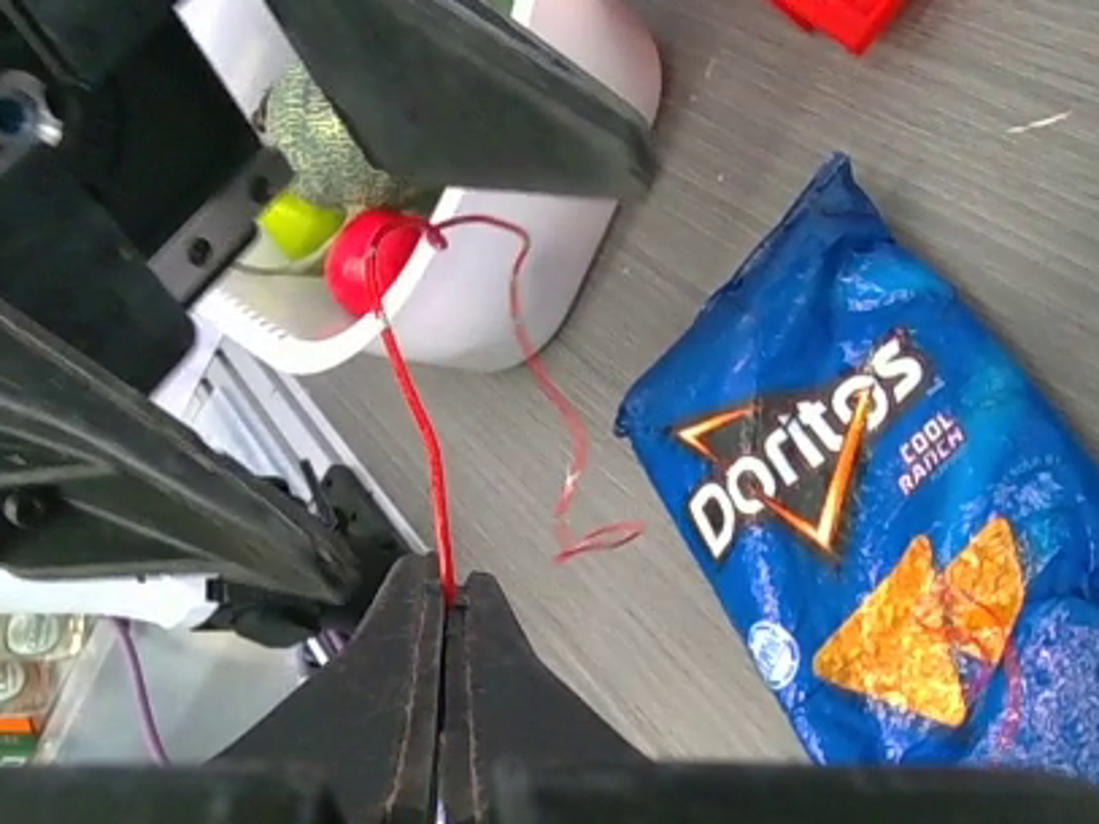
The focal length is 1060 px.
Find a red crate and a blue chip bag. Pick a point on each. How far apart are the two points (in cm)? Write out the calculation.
Red crate: at (854, 1), depth ~ 48.2 cm
Blue chip bag: at (943, 590), depth ~ 42.6 cm
Difference in the image plane ~ 26.3 cm
Depth difference = 48.2 - 42.6 = 5.6 cm
Distance = sqrt(difference in the image plane**2 + depth difference**2) = sqrt(26.3**2 + 5.6**2) = 26.9 cm
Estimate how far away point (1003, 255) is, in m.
0.46
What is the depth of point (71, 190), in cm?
19.0
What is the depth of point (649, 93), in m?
0.58
